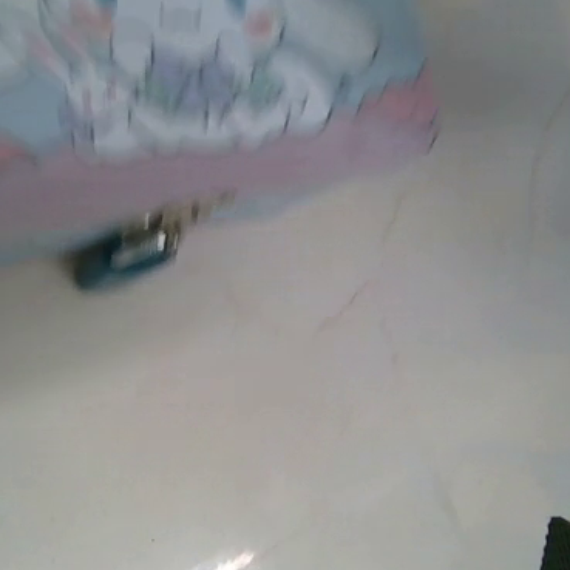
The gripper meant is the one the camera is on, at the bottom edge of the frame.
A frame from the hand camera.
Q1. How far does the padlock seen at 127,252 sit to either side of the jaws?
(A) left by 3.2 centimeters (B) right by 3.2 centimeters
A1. (A) left by 3.2 centimeters

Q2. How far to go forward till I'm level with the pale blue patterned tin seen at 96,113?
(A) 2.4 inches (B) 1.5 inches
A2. (A) 2.4 inches

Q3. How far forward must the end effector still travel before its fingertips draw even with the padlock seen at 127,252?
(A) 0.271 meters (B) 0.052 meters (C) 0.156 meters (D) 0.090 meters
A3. (D) 0.090 meters

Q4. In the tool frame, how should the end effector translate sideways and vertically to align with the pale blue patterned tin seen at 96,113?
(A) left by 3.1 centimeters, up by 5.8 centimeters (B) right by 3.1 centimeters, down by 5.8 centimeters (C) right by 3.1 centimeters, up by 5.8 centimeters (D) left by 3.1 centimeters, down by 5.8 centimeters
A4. (A) left by 3.1 centimeters, up by 5.8 centimeters

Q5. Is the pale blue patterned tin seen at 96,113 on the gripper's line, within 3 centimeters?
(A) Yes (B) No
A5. (B) No

